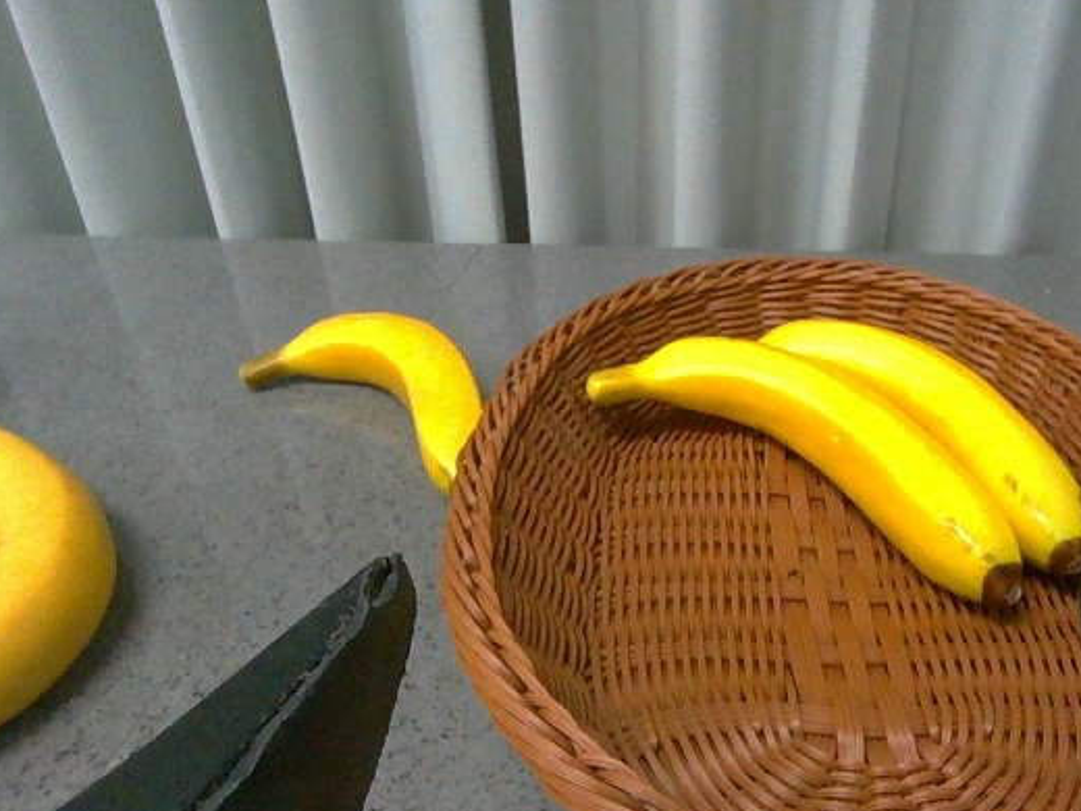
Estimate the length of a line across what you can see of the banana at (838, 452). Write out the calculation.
Real size ≈ 16.9 cm
Edges: (651, 354), (1017, 547)
Size in pixels = sqrt((1017 - 651)^2 + (547 - 354)^2) = 414 px
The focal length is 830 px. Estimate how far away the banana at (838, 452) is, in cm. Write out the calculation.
Depth = focal length * real size / size in pixels = 830 * 16.9 / 414 = 33.9 cm
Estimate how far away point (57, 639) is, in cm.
27.1
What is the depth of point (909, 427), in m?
0.331
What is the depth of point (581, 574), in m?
0.305
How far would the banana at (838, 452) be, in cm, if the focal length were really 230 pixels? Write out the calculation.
Depth = focal length * real size / size in pixels = 230 * 16.9 / 414 = 9.4 cm
